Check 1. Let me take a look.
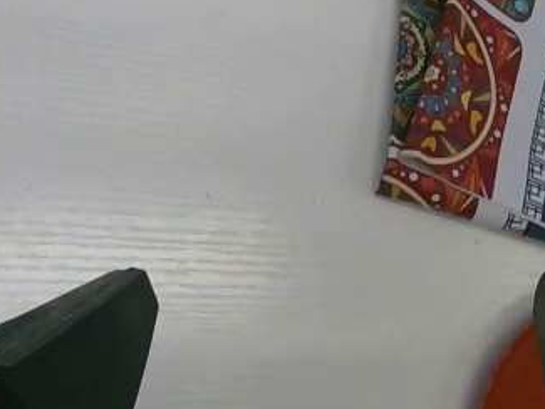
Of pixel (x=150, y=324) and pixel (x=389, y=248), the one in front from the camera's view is pixel (x=150, y=324).
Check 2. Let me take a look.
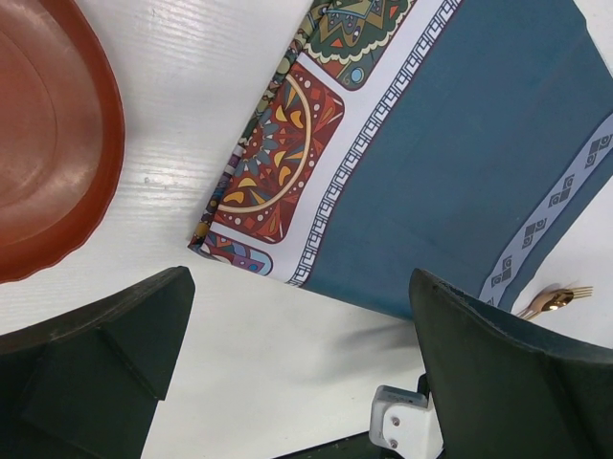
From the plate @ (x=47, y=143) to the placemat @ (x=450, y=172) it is 27.9 cm.
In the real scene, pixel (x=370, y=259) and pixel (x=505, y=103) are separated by 16.9 cm, point to point.
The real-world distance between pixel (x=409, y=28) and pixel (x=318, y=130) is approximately 8.7 cm.
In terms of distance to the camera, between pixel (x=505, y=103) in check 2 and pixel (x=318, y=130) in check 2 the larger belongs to pixel (x=505, y=103) in check 2.
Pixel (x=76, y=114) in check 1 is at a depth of 31.4 cm.
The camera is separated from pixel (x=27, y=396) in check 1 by 10.3 cm.
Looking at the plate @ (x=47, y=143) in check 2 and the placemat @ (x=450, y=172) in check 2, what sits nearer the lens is the plate.
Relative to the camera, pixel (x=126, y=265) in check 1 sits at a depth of 30.4 cm.
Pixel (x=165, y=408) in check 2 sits 30.5 cm from the camera.
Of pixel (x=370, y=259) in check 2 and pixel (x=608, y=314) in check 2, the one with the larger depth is pixel (x=608, y=314) in check 2.
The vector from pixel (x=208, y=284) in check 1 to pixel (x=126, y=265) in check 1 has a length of 3.7 cm.
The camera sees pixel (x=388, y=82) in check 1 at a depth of 34.4 cm.
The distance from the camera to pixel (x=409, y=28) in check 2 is 23.7 cm.
